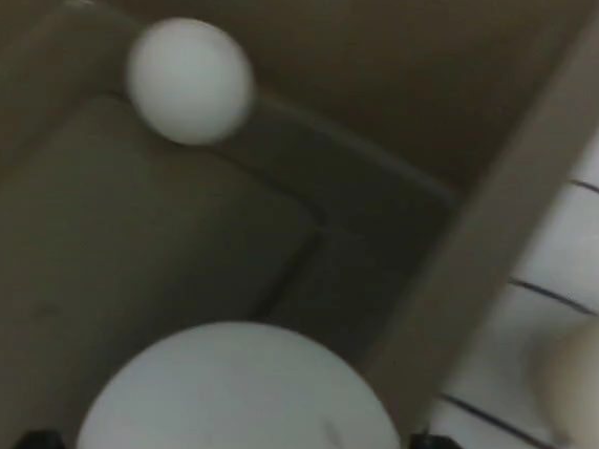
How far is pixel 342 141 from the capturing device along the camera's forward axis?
1.102ft

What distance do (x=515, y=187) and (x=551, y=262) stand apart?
0.370 ft

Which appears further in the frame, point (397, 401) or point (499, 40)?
point (499, 40)

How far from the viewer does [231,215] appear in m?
0.313

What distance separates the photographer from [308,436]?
100 mm

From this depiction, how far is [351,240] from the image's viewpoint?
1.023 ft

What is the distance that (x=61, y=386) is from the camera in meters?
0.264

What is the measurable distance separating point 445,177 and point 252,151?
66 millimetres

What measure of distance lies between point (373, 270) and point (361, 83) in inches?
2.50

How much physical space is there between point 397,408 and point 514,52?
145 millimetres

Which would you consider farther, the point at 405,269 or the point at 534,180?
the point at 405,269

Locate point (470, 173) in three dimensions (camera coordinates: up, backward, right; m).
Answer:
(0.016, -0.315, 0.055)

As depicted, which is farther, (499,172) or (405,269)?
(405,269)

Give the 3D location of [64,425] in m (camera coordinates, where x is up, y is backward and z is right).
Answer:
(-0.056, -0.256, -0.065)

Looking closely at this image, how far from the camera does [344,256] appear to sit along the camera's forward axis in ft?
1.009

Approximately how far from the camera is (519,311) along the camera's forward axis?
0.307 metres

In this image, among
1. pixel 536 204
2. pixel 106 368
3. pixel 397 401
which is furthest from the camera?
pixel 106 368

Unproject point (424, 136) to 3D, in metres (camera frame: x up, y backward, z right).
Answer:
(0.029, -0.318, 0.041)

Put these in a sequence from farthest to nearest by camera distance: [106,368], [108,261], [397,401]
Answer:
[108,261]
[106,368]
[397,401]

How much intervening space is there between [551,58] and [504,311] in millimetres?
80

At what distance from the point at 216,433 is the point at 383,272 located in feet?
0.693

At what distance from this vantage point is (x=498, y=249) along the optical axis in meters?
0.204

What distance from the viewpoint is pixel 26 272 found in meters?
0.290
